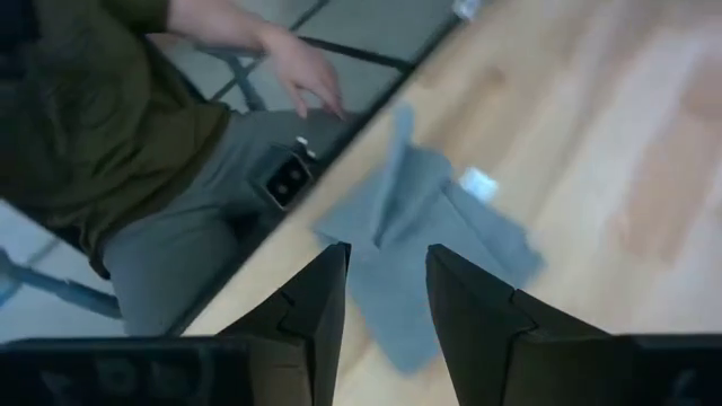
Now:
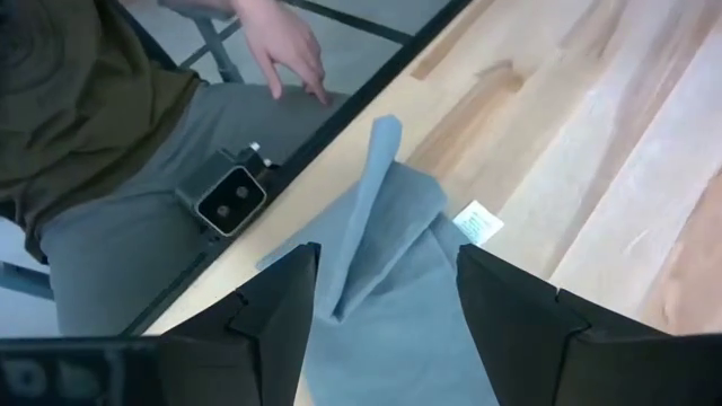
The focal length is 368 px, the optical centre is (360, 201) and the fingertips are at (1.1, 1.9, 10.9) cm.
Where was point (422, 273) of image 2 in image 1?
[437, 223]
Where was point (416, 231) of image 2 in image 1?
[431, 190]
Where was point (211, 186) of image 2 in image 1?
[274, 170]
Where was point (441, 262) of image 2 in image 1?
[452, 214]
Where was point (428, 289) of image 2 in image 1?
[442, 232]
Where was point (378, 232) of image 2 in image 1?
[403, 194]
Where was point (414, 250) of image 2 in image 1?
[431, 205]
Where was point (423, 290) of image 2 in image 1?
[439, 233]
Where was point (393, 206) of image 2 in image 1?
[412, 176]
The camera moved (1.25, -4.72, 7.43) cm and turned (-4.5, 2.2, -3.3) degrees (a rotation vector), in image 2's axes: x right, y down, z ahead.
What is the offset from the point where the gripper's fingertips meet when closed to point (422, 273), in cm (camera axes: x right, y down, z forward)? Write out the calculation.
Same point in image 1: (437, 223)
Lens distortion: small
With the camera's turn undone = (437, 223) rotated by (4.5, -2.2, 3.3) degrees = (422, 198)
Shift in y = 198 - 273 = -75 px
Pixels from centre = 198 - 201 = -3 px
Depth = (focal length * move down - pixels from centre * move ahead) / shift = (368 * (-4.72) - (-3) * 7.43) / (-75) = (-1736.96 - (-22.29)) / (-75) = -1714.67 / (-75) = 22.9 cm
Right of the camera = (x - centre x) * depth / focal length = (422 - 360) * 22.9 / 368 = 3.9 cm
Down from the camera = (y - centre y) * depth / focal length = (273 - 201) * 22.9 / 368 = 4.5 cm
From the fingertips = (right, down, depth) - fingertips = (3.9, 4.5, 22.9) - (1.1, 1.9, 10.9) = (2.8, 2.6, 12.0) cm
Is that point where the fingertips would close? no
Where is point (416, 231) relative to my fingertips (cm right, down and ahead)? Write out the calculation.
Same point in image 1: (431, 190)
Lens distortion: small
With the camera's turn undone = (431, 190) rotated by (4.5, -2.2, 3.3) degrees = (418, 165)
Shift in y = 165 - 231 = -66 px
Pixels from centre = 165 - 201 = -36 px
Depth = (focal length * move down - pixels from centre * move ahead) / shift = (368 * (-4.72) - (-36) * 7.43) / (-66) = (-1736.96 - (-267.48)) / (-66) = -1469.48 / (-66) = 22.3 cm
Right of the camera = (x - centre x) * depth / focal length = (416 - 360) * 22.3 / 368 = 3.4 cm
Down from the camera = (y - centre y) * depth / focal length = (231 - 201) * 22.3 / 368 = 1.8 cm
From the fingertips = (right, down, depth) - fingertips = (3.4, 1.8, 22.3) - (1.1, 1.9, 10.9) = (2.3, -0.1, 11.4) cm
Is that point where the fingertips would close? no
